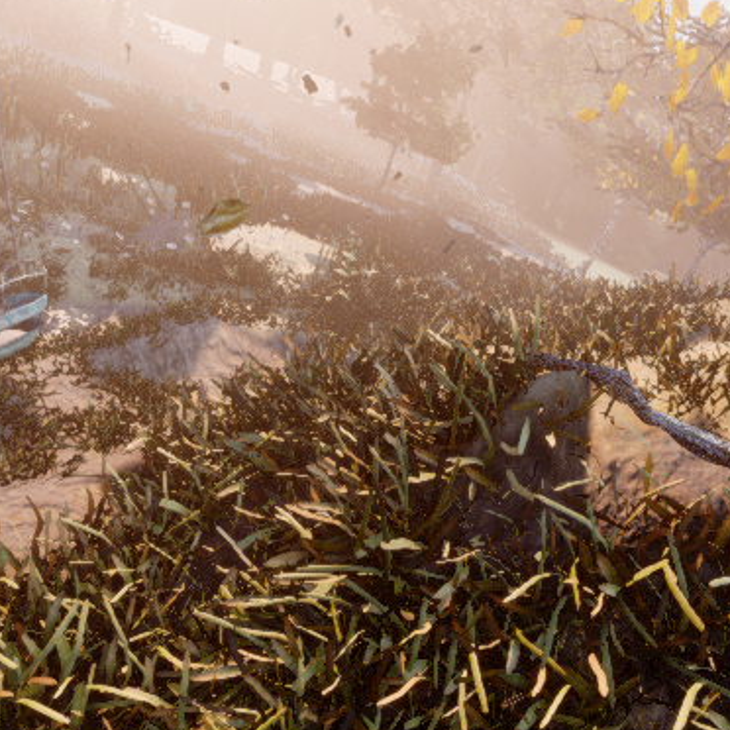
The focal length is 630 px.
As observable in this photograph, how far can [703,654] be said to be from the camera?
401 cm

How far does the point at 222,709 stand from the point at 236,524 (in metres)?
2.70

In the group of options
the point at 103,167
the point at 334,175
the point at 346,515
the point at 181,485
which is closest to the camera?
the point at 346,515

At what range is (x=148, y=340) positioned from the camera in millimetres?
12759

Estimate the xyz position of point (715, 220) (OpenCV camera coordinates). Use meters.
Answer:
(19.94, -8.09, 34.47)

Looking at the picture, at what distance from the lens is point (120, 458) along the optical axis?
359 inches

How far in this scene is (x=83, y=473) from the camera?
8.81 metres

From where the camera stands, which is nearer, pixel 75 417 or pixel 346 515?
pixel 346 515

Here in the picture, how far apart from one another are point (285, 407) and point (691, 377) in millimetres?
5208

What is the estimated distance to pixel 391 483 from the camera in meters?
6.06

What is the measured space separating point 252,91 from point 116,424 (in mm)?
74439

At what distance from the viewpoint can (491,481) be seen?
5.17m

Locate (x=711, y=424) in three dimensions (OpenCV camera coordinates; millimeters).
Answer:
(4006, 701, 6845)

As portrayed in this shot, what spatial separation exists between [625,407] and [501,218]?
62.9 m

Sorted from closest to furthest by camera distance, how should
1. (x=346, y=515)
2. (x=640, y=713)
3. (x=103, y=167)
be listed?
1. (x=640, y=713)
2. (x=346, y=515)
3. (x=103, y=167)

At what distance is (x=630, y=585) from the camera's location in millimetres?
4541

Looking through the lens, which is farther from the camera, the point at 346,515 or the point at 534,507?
the point at 346,515

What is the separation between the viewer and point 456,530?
5.52m

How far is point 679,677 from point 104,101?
125 ft

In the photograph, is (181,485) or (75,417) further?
(75,417)

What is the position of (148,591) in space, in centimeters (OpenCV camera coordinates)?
(-220, 236, 657)

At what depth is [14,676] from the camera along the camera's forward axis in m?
5.41

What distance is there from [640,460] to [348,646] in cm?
304
